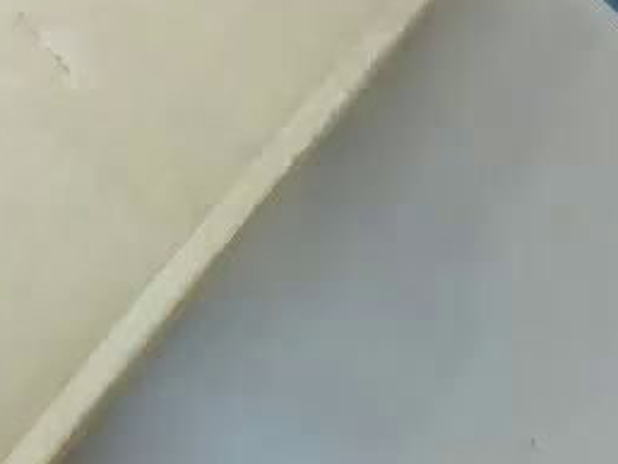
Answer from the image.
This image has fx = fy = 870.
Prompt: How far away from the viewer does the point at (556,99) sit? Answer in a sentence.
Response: The point at (556,99) lies at roughly 32.5 centimeters from the camera.

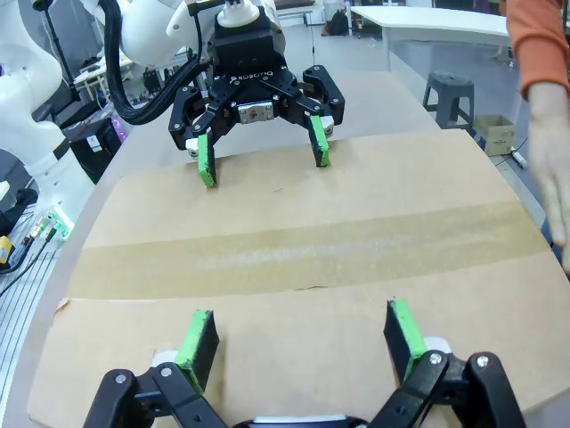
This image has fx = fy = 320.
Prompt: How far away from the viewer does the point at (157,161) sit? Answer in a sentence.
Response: The point at (157,161) lies at roughly 51.6 centimeters from the camera.

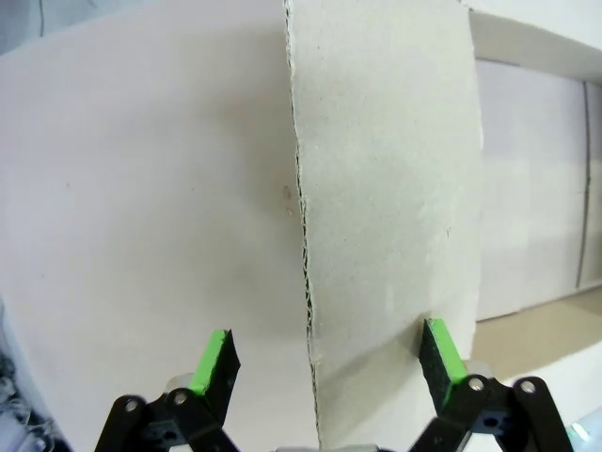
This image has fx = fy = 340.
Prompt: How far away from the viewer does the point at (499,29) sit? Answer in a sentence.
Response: The point at (499,29) lies at roughly 17.3 centimeters from the camera.

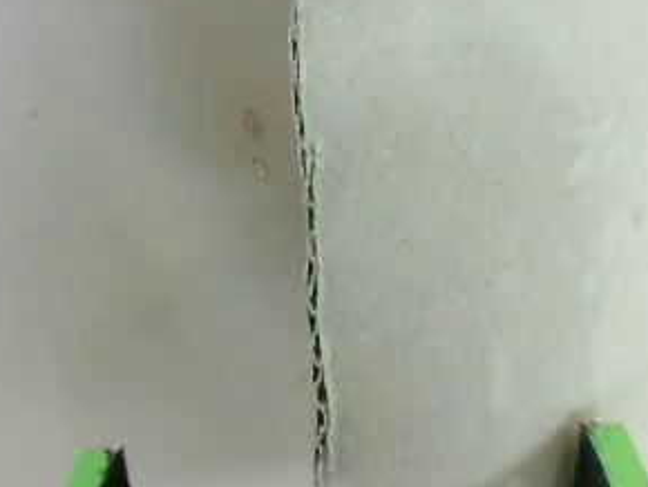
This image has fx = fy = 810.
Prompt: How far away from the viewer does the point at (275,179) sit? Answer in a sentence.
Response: The point at (275,179) lies at roughly 26.6 centimeters from the camera.

